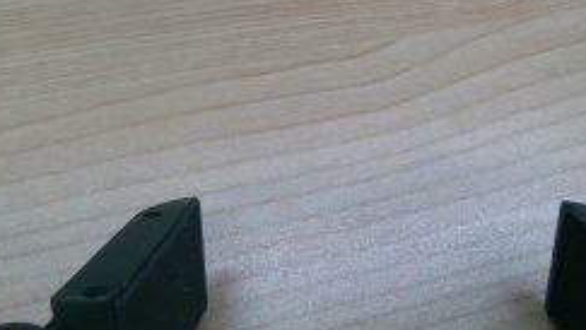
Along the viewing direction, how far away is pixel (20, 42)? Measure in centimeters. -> 15
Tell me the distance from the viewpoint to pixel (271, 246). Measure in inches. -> 5
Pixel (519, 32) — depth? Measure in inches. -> 6
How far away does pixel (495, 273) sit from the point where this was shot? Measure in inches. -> 4
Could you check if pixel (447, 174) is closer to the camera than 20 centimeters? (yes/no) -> yes
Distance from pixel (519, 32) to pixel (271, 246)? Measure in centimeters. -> 9
